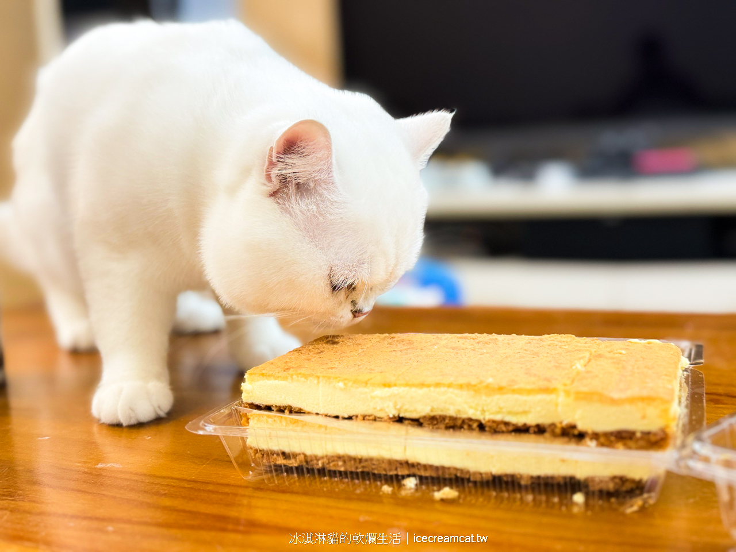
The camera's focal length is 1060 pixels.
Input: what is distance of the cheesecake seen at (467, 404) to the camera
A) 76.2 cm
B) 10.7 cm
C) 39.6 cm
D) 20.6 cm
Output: C)
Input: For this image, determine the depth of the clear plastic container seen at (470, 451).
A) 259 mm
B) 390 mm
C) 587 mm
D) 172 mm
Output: B)
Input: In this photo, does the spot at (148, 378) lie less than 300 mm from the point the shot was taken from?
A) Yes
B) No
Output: B)
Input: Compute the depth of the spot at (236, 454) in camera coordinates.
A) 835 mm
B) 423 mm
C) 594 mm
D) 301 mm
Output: B)
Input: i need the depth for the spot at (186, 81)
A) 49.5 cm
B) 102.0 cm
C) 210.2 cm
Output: A)
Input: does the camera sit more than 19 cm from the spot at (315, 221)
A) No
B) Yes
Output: B)
